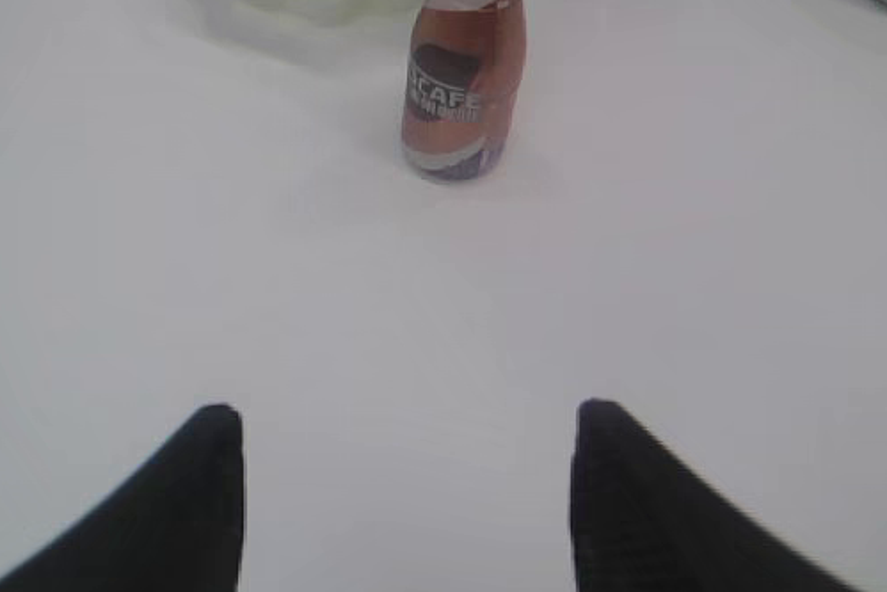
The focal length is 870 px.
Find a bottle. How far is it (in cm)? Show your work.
Pixel: (470, 34)
Opposite edges: (422, 9), (522, 20)
Span in pixels = sqrt((522 - 422)^2 + (20 - 9)^2) = 101 px
Physical span ≈ 4.4 cm
Depth = focal length * physical span / span in pixels = 870 * 4.4 / 101 = 37.9 cm
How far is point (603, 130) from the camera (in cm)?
47.9
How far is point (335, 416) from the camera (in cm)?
35.9
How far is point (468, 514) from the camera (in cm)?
33.8
